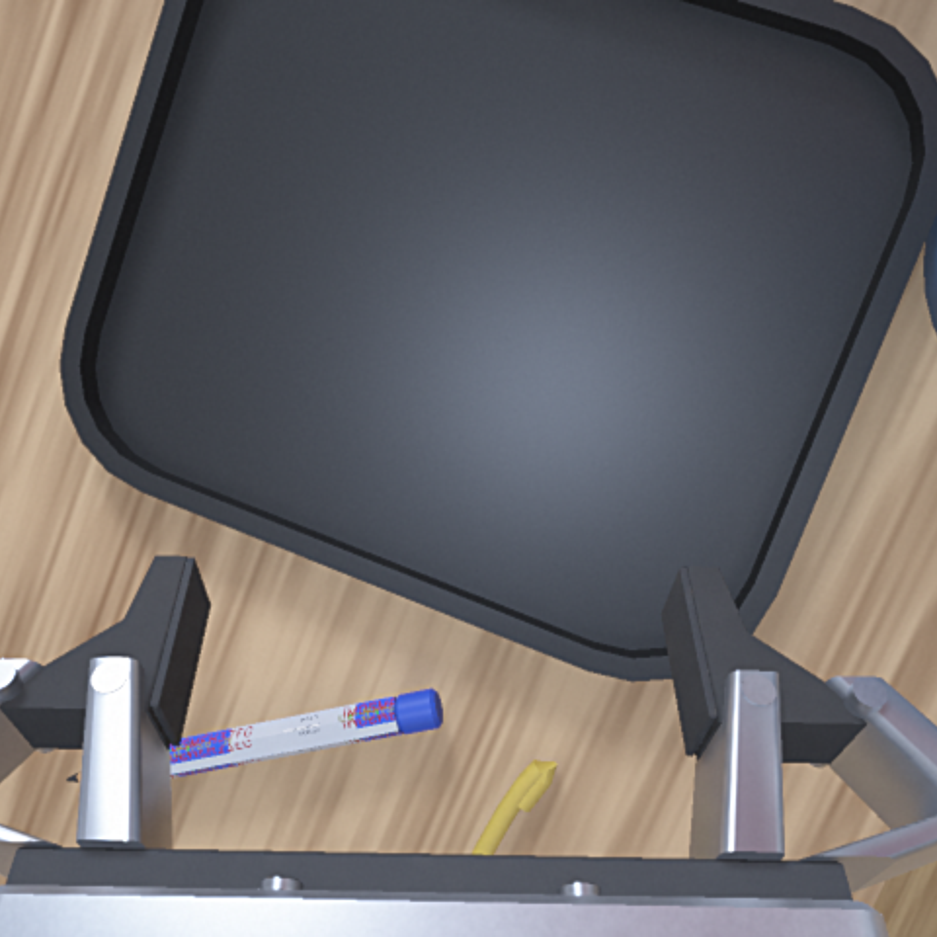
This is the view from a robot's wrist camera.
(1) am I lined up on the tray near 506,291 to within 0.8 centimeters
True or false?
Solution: False.
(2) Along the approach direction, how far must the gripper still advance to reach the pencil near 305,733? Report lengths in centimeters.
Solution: Approx. 1.4 centimeters.
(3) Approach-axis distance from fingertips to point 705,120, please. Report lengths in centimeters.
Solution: Approx. 11.4 centimeters.
